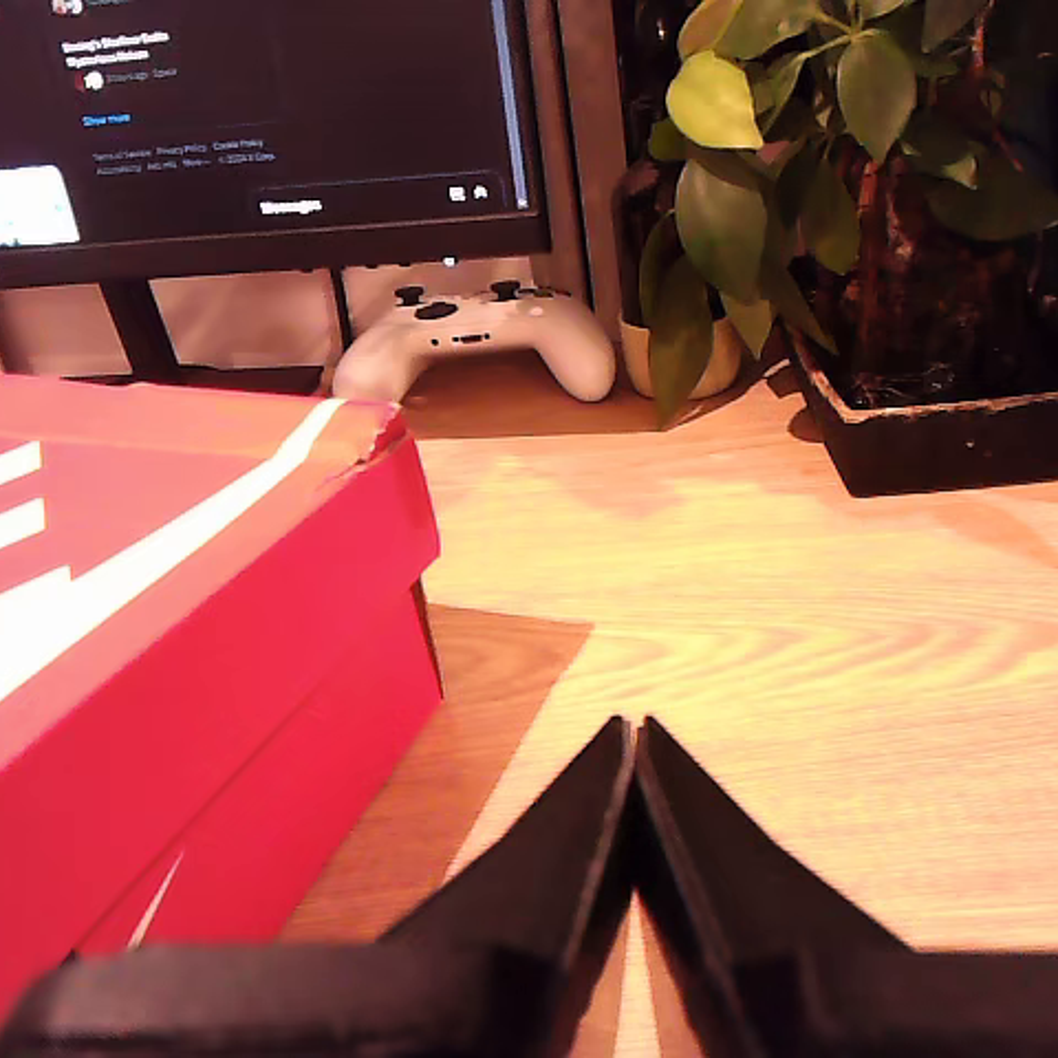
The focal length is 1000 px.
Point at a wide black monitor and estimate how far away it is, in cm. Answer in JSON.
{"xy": [91, 142], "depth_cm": 43.5}
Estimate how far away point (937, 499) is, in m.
0.43
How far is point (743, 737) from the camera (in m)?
0.32
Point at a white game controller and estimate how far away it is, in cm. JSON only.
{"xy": [512, 318], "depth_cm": 56.3}
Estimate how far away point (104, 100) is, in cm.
42.6
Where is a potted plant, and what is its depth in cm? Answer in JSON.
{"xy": [865, 199], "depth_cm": 43.8}
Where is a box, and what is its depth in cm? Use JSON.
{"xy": [170, 673], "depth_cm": 21.4}
